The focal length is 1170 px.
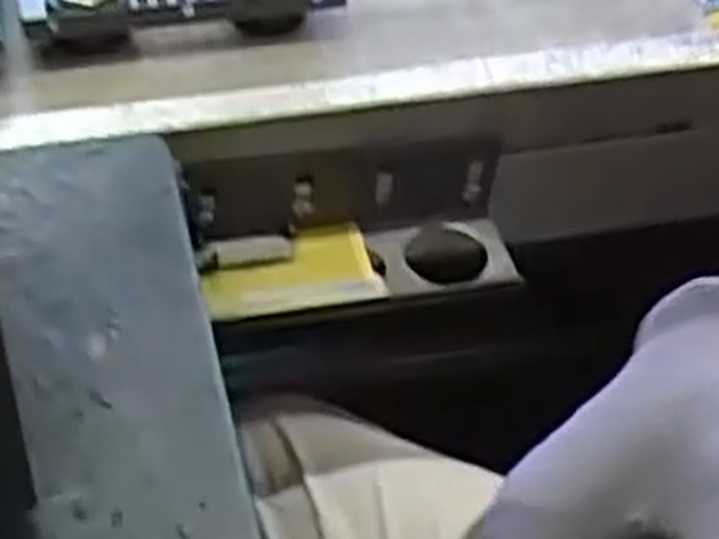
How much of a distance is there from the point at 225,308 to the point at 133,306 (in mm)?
89

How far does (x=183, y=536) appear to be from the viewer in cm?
36.8

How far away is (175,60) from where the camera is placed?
0.540 metres

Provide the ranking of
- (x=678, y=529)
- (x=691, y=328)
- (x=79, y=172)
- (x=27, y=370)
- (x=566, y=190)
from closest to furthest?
(x=678, y=529) → (x=691, y=328) → (x=27, y=370) → (x=79, y=172) → (x=566, y=190)

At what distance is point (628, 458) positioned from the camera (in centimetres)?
29.0

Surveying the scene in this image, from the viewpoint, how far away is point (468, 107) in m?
0.539

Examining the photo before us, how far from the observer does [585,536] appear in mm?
285

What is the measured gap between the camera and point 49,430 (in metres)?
0.385

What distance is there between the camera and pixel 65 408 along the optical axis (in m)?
0.393

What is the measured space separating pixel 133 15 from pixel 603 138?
0.757 ft

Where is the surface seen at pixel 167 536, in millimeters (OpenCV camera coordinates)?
(-61, 85, 367)

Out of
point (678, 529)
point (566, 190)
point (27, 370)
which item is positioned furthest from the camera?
point (566, 190)

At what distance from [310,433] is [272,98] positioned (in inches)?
7.54

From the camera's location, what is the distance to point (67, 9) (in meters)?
0.519

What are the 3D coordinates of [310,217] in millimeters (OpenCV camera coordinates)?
(-24, -25, 561)

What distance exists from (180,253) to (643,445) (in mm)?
221

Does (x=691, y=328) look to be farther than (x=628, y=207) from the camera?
No

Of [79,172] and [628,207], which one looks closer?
[79,172]

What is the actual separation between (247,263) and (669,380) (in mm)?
274

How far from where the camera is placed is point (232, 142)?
1.690ft

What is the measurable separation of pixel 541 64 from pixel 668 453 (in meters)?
0.300

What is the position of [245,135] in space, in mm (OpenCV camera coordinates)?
(-50, -59, 514)

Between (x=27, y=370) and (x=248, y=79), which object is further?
(x=248, y=79)
